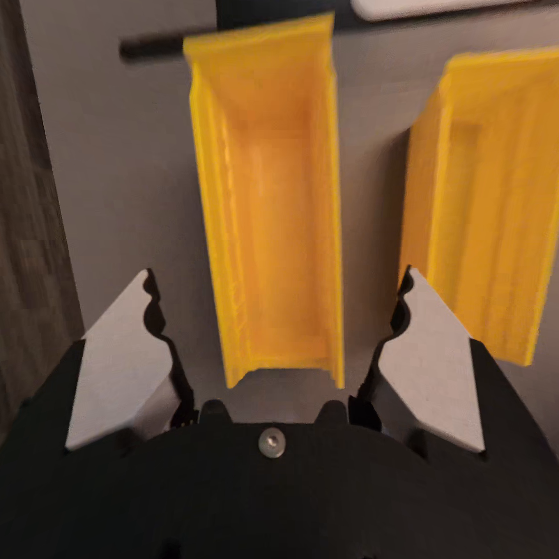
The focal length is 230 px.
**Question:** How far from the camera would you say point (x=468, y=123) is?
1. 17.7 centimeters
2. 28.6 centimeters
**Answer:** 2.

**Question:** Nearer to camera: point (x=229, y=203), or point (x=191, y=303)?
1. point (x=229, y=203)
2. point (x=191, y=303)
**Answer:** 1.

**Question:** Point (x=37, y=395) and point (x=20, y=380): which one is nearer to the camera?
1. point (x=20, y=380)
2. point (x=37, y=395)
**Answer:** 2.

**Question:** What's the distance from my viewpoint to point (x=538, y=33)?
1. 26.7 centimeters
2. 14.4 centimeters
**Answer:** 1.

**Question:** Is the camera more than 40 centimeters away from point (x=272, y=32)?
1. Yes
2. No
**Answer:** 2.

